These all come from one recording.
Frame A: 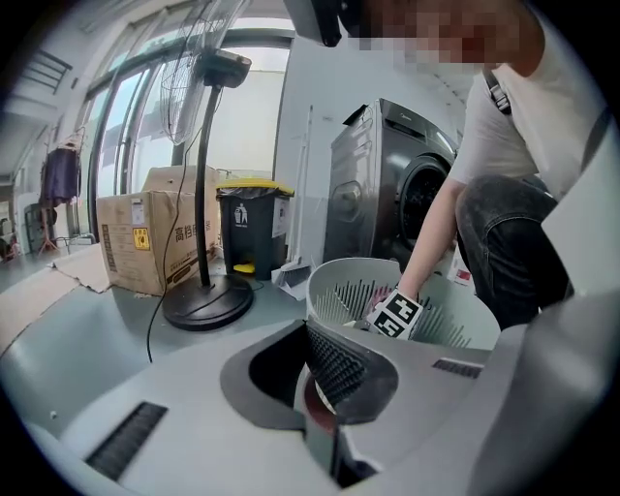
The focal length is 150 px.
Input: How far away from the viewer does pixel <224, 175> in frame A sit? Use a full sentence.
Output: Pixel <224, 175> in frame A appears at a camera distance of 96.3 cm.
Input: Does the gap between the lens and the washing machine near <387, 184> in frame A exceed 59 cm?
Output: nope
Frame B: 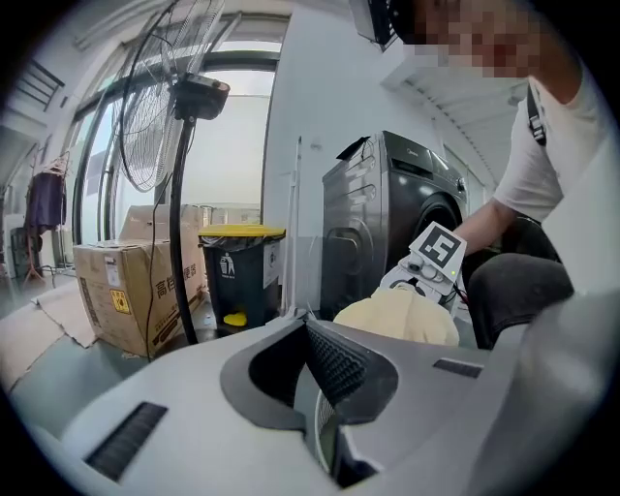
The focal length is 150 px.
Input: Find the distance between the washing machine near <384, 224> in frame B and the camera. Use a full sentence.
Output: The washing machine near <384, 224> in frame B is at a depth of 36.7 cm.
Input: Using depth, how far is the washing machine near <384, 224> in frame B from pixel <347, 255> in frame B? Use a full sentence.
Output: distance from the washing machine near <384, 224> in frame B to pixel <347, 255> in frame B is roughly 21.9 cm
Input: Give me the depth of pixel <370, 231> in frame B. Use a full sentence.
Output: The camera is separated from pixel <370, 231> in frame B by 42.1 cm.
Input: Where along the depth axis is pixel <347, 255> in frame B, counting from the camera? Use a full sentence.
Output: Pixel <347, 255> in frame B lies at roughly 55.8 cm from the camera.
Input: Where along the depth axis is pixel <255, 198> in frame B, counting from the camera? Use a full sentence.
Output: Relative to the camera, pixel <255, 198> in frame B sits at a depth of 112.4 cm.
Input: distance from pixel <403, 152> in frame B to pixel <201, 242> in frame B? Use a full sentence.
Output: A straight line from pixel <403, 152> in frame B to pixel <201, 242> in frame B would be 82.2 cm long.
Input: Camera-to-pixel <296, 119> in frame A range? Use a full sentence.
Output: From the lens, pixel <296, 119> in frame A is about 87.7 cm away.
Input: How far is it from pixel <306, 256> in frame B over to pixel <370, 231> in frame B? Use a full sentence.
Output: In the real scene, pixel <306, 256> in frame B and pixel <370, 231> in frame B are separated by 45.8 cm, point to point.
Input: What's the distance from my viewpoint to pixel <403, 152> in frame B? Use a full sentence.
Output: Pixel <403, 152> in frame B is at a depth of 33.3 cm.
